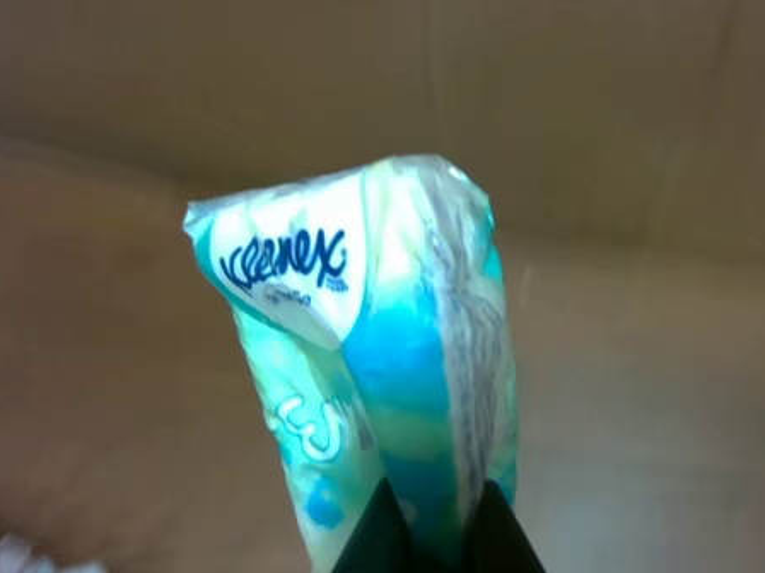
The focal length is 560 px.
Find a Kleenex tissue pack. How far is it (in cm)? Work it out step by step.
Pixel: (349, 256)
Endpoints: (328, 176), (403, 512)
Apparent size = √((403 − 328)² + (512 − 176)²) = 344 px
Physical size ≈ 4.7 cm
Depth = focal length × physical size / apparent size = 560 × 4.7 / 344 = 7.7 cm
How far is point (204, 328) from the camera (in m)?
0.412
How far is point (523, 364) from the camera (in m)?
0.385
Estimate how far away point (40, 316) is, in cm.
42.5
